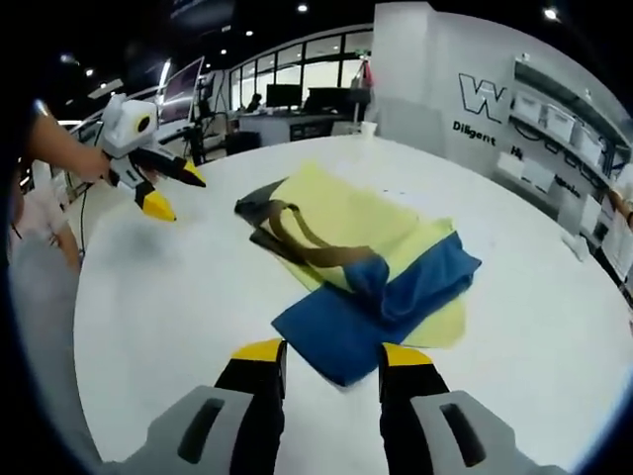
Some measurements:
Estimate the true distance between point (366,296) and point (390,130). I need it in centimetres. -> Around 107.2 centimetres.
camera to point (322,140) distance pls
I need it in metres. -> Around 0.751 metres.
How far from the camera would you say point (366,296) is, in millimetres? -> Around 177 millimetres.
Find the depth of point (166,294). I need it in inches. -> Around 6.9 inches.
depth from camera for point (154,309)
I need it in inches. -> Around 6.2 inches.
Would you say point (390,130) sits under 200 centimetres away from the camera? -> Yes.
